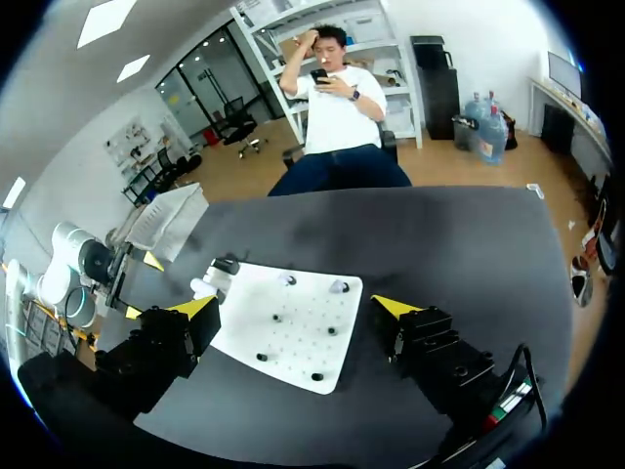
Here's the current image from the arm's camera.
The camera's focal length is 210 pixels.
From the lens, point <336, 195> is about 40 centimeters away.
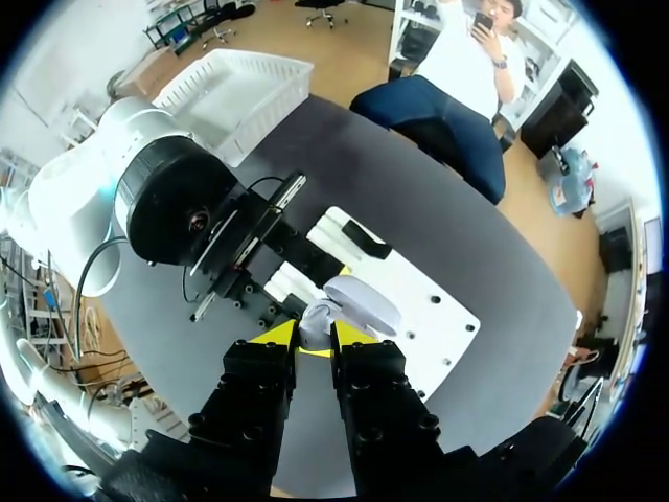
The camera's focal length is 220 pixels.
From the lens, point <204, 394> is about 27 centimeters away.
